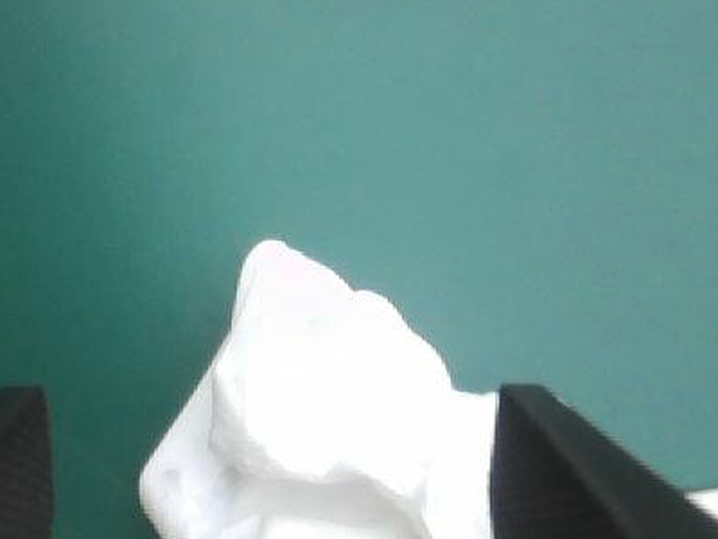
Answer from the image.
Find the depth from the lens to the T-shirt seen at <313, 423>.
23.5 cm.
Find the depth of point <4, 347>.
25.7 cm.
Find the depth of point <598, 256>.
27.3 cm.
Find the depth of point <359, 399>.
24.2 cm.
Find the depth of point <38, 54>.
26.6 cm.
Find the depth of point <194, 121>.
26.8 cm.
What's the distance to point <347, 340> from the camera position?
24.8 cm.
